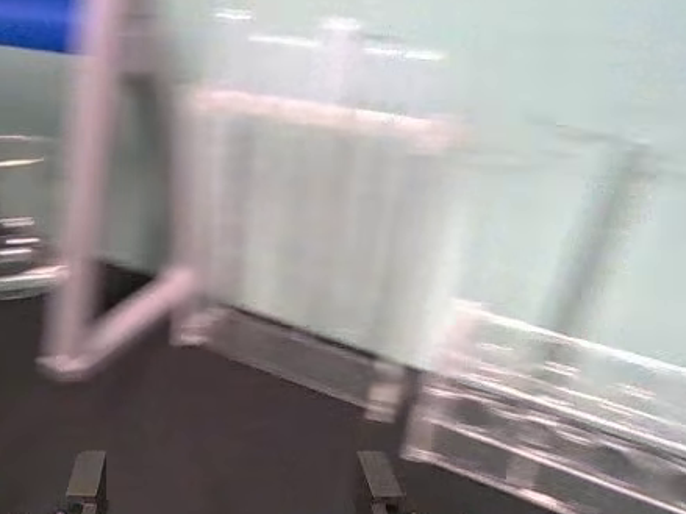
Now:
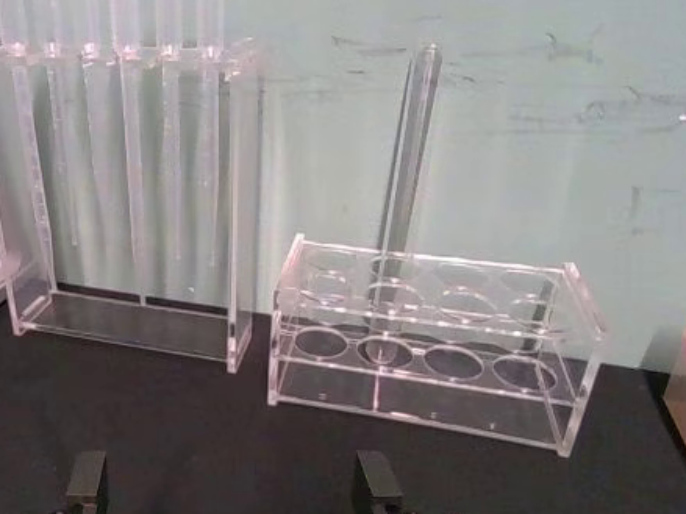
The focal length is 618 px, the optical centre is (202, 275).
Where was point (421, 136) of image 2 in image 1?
[612, 226]
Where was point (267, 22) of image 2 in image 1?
[468, 97]
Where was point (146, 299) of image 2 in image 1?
[306, 333]
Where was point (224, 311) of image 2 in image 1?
[375, 359]
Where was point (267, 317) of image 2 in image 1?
[418, 374]
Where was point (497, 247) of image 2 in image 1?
[683, 351]
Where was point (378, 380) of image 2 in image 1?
[525, 459]
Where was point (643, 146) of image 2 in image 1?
out of view
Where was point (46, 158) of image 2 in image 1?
[236, 191]
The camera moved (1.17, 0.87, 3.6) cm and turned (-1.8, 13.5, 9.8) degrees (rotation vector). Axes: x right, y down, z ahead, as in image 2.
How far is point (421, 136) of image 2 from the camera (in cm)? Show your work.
Same point in image 1: (612, 226)
Lens distortion: small
Without the rotation = (612, 226) rotated by (1.8, -13.5, -9.8) degrees = (416, 163)
Shift in y = 163 − 136 = 27 px
Pixels from centre = 163 − 275 = -112 px
Depth = (focal length × move down − pixels from centre × move ahead) / shift = (618 × 0.87 − (-112) × 3.6) / 27 = (537.66 − (-403.2)) / 27 = 940.86 / 27 = 34.8 cm
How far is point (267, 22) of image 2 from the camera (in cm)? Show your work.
Same point in image 1: (468, 97)
Lens distortion: small
Without the rotation = (468, 97) rotated by (1.8, -13.5, -9.8) degrees = (278, 59)
Shift in y = 59 − 22 = 37 px
Pixels from centre = 59 − 275 = -216 px
Depth = (focal length × move down − pixels from centre × move ahead) / shift = (618 × 0.87 − (-216) × 3.6) / 37 = (537.66 − (-777.6)) / 37 = 1315.26 / 37 = 35.5 cm
